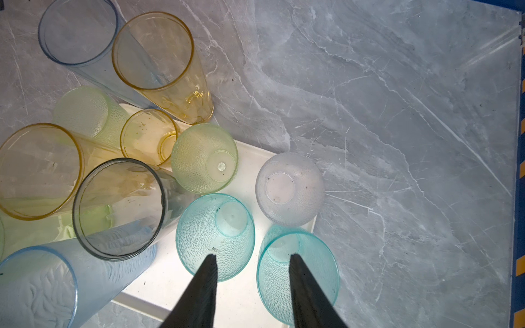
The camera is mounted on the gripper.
<question>Move the jaws to point at the tray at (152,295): how far each way?</question>
<answer>157 millimetres to the left, 214 millimetres down</answer>
<question>does the dimpled teal tumbler at (216,228) fall within 200 millimetres of gripper tips
Reply YES or NO.</question>
<answer>YES</answer>
<question>The tray: how far in front of the fingers, along the direction the hand points?</question>
<answer>103 millimetres</answer>
